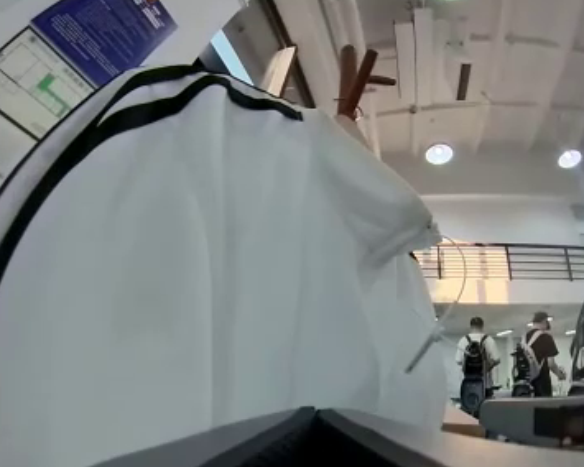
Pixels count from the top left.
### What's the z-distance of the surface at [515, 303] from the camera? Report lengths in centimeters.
352.1cm

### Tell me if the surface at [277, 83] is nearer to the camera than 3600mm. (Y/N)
Y

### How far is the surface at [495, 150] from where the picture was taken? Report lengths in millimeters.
4662mm

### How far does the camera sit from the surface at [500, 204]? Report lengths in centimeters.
449.4cm

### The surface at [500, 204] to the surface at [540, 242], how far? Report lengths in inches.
46.7in

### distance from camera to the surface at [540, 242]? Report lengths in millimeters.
3764mm

